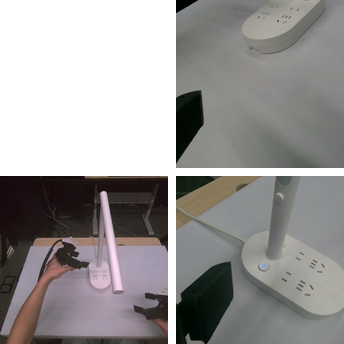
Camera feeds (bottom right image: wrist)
- the slim post at (281, 218) distance from lens (centimetres): 16.3
- point (293, 333) distance from lens (centimetres): 20.7
- point (221, 337) distance from lens (centimetres): 20.6
- the round button at (264, 267) distance from lens (centimetres): 22.6
- point (297, 271) distance from lens (centimetres): 22.5
- point (183, 219) distance from lens (centimetres): 34.1
